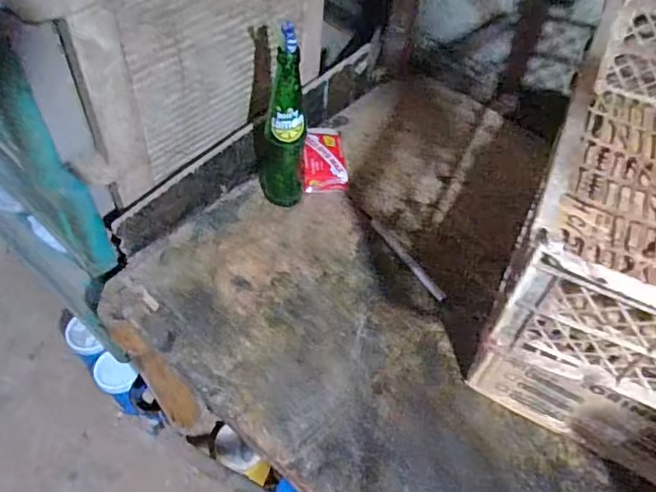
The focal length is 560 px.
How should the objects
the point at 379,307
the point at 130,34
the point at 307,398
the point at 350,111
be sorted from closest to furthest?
the point at 130,34 → the point at 307,398 → the point at 379,307 → the point at 350,111

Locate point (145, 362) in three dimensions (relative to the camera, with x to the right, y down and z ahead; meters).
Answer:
(-0.252, 0.161, 0.773)

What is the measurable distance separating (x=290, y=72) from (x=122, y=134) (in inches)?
7.89

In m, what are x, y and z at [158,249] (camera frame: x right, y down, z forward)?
(-0.221, 0.005, 0.731)

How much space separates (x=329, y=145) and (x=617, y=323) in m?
0.520

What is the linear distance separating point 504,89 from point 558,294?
65.3 cm

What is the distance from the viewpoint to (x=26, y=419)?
113.1 centimetres

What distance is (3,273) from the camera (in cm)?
129.2

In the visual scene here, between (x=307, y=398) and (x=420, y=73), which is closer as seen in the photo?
(x=307, y=398)

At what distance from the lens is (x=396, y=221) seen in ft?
2.569

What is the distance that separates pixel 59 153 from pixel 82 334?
563 mm

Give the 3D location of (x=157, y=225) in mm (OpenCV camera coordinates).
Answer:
(-219, -27, 718)

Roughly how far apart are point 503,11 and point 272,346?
63.9 cm

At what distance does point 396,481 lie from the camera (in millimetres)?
570

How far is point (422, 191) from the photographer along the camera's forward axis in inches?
32.25

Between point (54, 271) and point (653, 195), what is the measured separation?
83.2 cm

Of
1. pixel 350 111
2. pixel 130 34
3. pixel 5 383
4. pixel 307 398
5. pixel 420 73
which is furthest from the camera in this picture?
pixel 5 383

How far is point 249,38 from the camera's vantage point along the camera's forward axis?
0.696 meters

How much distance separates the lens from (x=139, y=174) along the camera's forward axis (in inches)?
26.53

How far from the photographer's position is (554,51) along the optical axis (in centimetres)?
85.6

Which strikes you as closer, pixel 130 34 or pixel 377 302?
pixel 130 34

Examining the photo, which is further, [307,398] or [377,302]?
[377,302]

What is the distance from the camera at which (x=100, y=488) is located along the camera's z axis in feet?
3.415
